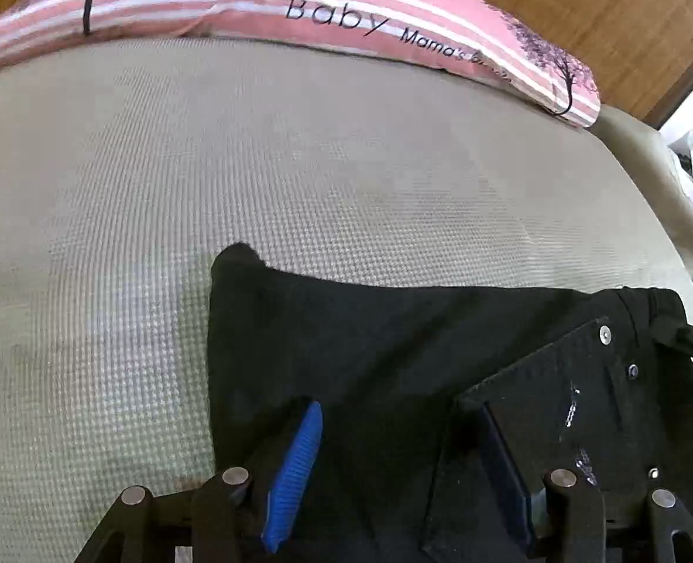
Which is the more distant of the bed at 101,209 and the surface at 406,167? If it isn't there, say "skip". The surface at 406,167
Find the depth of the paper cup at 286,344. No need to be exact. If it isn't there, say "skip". skip
